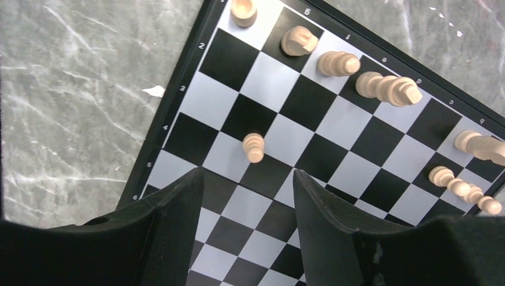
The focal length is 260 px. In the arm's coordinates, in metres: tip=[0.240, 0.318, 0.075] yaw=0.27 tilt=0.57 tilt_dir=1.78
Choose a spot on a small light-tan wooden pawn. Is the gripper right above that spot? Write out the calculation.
Small light-tan wooden pawn: pixel (253, 144)
Spot straight below the gripper: (247, 160)
Error right in the picture: about 0.004 m
Error up in the picture: about 0.008 m
Picture right, in the arm's axes = (cos(yaw), sin(yaw)) = (cos(0.27), sin(0.27)) = (0.964, 0.267)
Picture up, in the arm's axes = (-sin(yaw), cos(yaw)) = (-0.267, 0.964)
Move = error right * picture right + error up * picture up = 0.004 * (0.964, 0.267) + 0.008 * (-0.267, 0.964) = (0.002, 0.009) m
New position = tip + move = (0.240, 0.318) + (0.002, 0.009) = (0.242, 0.327) m
Length of the move = sqrt(0.002^2 + 0.009^2) = 0.009 m
Lined up (within 0.02 m)? 0.009 < 0.02, so yes
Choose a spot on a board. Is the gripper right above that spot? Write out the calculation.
Board: pixel (368, 146)
Spot straight below the gripper: (247, 160)
Error right in the picture: about 0.093 m
Error up in the picture: about 0.000 m
Picture right, in the arm's axes = (cos(yaw), sin(yaw)) = (cos(0.27), sin(0.27)) = (0.964, 0.267)
Picture up, in the arm's axes = (-sin(yaw), cos(yaw)) = (-0.267, 0.964)
Move = error right * picture right + error up * picture up = 0.093 * (0.964, 0.267) + 0.000 * (-0.267, 0.964) = (0.090, 0.025) m
New position = tip + move = (0.240, 0.318) + (0.090, 0.025) = (0.330, 0.343) m
Length of the move = sqrt(0.090^2 + 0.025^2) = 0.093 m
Lined up (within 0.02 m)? 0.093 >= 0.02, so no
